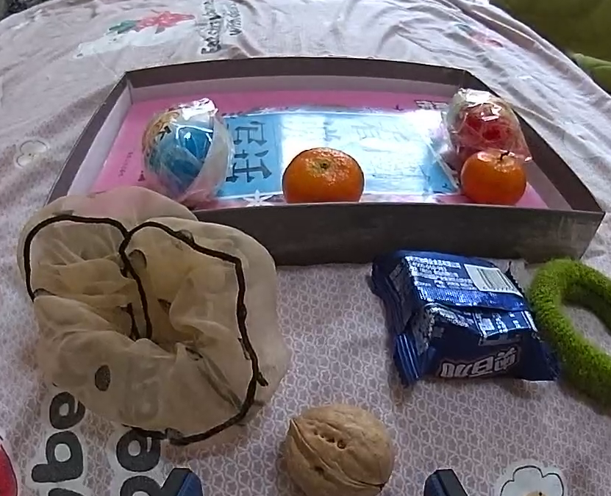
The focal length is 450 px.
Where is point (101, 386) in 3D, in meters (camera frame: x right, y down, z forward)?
(-0.067, 0.042, 0.131)

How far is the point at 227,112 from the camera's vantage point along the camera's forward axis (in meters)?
0.343

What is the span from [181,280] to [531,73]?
53.9 cm

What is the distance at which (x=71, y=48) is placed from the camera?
1.611 ft

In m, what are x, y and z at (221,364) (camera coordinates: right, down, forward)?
(-0.027, 0.037, 0.141)

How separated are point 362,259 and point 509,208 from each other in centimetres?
7.8

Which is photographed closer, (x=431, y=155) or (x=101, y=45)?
(x=431, y=155)

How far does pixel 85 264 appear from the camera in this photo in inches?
6.02

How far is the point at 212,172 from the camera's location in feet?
0.725

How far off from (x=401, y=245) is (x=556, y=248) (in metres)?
0.097

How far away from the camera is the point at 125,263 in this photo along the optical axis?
157mm

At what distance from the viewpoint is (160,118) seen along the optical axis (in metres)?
0.224

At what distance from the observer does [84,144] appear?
10.39 inches

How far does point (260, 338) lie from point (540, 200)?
0.704ft

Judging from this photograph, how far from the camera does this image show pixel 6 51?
526mm

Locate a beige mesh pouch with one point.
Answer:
[148,305]

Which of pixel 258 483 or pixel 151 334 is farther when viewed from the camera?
pixel 151 334

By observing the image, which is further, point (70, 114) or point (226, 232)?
point (70, 114)

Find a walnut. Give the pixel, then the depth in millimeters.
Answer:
(337,457), 119 millimeters
